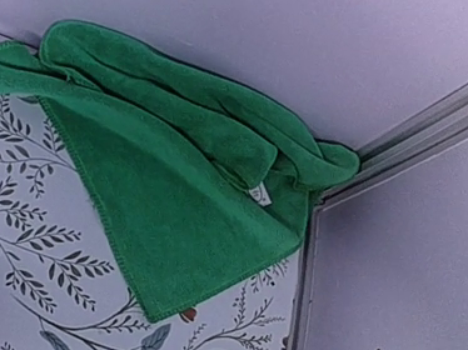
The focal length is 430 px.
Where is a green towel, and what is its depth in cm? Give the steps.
Pixel: (174, 144)
Endpoints: (89, 24), (273, 264)
Apparent size = √((273 − 89)² + (264 − 24)²) = 302 px
True size ≈ 26.5 cm
Depth = focal length × true size ÷ apparent size = 430 × 26.5 ÷ 302 = 37.7 cm
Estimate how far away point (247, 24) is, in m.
0.31
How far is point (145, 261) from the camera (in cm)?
33.0
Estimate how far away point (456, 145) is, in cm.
32.5
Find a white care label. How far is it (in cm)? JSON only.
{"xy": [260, 194], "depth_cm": 37.4}
